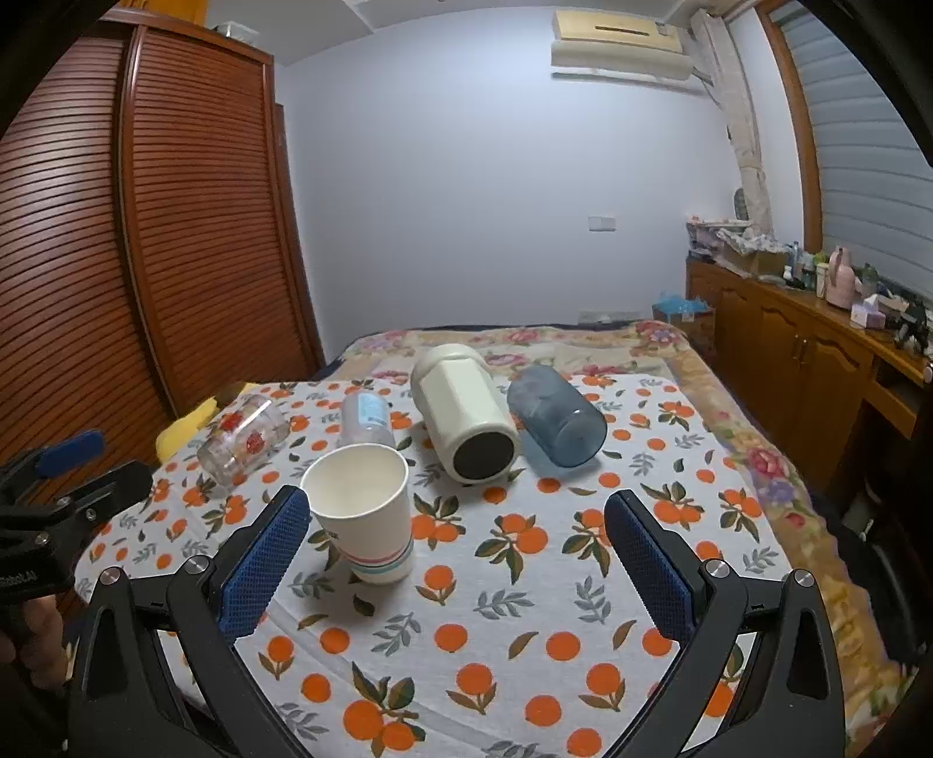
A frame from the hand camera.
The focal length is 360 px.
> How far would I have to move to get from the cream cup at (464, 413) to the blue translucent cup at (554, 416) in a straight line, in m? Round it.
0.08 m
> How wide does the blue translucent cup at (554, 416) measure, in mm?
63 mm
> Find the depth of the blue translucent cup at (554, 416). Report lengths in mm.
310 mm
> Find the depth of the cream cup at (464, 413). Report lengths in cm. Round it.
30 cm
